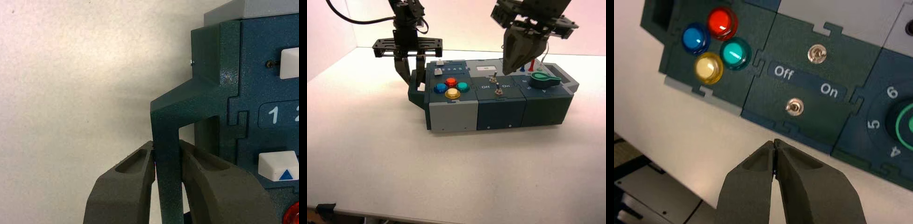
real distance the handle @ <168, 175> to pixel <233, 124>: 47 millimetres.
pixel <271, 118> camera distance: 115 millimetres.
more distant: the handle @ <168, 175> or pixel <209, 166>: The handle @ <168, 175>.
